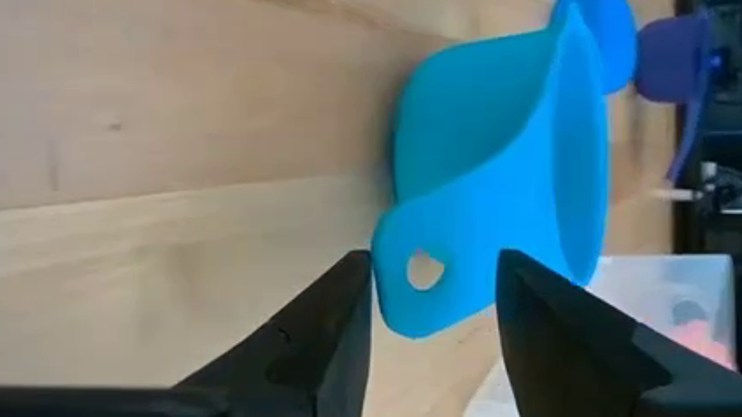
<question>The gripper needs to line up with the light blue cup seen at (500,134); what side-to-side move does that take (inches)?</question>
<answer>0.9 inches right.</answer>
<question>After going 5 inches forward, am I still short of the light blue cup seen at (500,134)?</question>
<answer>No.</answer>
